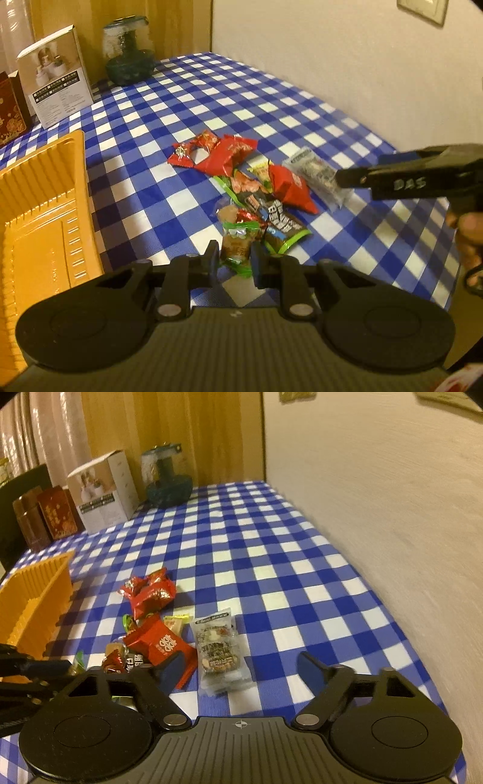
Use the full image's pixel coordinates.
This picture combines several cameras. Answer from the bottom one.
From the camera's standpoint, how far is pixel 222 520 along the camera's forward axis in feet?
1.447

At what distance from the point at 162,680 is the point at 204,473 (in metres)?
0.654

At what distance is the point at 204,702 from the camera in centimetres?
18.7

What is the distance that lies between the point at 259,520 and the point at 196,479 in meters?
0.316

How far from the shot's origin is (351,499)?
0.894 feet

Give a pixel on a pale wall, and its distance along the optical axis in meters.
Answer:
(377, 513), 0.226 meters

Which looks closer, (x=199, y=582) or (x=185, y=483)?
(x=199, y=582)

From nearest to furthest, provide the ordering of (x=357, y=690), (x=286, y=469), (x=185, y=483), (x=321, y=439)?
(x=357, y=690), (x=321, y=439), (x=286, y=469), (x=185, y=483)

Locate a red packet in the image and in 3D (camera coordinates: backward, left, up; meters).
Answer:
(160, 645), at (-0.197, 0.074, -0.041)

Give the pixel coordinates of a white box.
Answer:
[102,491]

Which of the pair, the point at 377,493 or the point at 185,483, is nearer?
the point at 377,493

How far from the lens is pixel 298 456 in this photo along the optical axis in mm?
388

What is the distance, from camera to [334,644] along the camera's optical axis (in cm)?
21.8

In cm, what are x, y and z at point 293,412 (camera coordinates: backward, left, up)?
(-33.8, -10.9, 39.2)

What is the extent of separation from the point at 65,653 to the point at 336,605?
1.174ft

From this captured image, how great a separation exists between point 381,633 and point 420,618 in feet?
0.168

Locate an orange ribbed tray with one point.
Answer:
[39,597]

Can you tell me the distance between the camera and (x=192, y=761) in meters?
0.042

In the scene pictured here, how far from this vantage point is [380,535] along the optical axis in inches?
9.19

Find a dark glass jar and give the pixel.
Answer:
[168, 480]

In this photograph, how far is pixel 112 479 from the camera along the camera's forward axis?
1.374ft

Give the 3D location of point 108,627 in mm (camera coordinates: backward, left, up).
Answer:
(-261, 176, -34)
